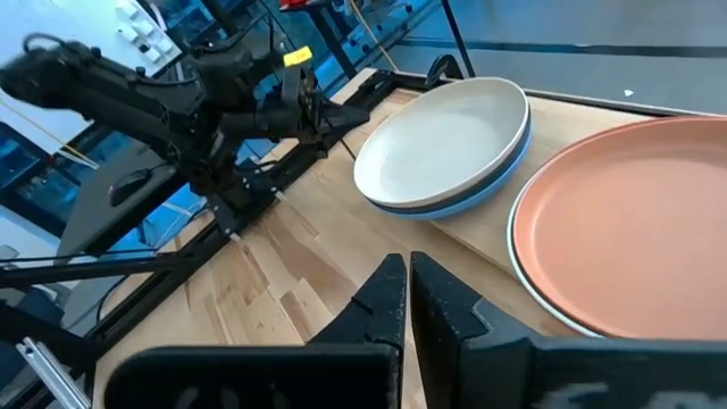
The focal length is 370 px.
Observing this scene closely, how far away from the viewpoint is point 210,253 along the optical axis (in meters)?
0.652

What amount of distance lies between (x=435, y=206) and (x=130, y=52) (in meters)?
2.975

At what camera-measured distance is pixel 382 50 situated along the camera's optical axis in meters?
3.218

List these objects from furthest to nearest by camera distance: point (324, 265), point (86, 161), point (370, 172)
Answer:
point (86, 161)
point (324, 265)
point (370, 172)

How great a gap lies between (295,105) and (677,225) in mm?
385

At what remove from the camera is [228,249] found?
638 mm

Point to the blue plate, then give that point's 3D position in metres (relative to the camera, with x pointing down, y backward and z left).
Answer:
[484, 193], at (-0.010, -0.346, -0.106)

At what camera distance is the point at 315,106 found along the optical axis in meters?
0.494

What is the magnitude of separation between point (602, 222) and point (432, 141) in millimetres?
212

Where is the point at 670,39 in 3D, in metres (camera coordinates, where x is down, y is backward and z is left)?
(-0.754, -1.662, -1.364)

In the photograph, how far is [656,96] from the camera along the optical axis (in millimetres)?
1493

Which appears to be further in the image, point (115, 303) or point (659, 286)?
point (115, 303)

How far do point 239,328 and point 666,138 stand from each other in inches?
19.93

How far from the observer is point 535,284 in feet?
0.802

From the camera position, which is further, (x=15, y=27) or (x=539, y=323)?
(x=15, y=27)

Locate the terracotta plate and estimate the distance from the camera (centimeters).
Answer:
(636, 216), 26.6 centimeters

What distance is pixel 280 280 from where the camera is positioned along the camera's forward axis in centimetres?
51.8

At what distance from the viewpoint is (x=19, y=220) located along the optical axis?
2.735m

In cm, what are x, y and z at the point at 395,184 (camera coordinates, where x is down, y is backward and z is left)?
(-2.2, -41.2, -2.8)
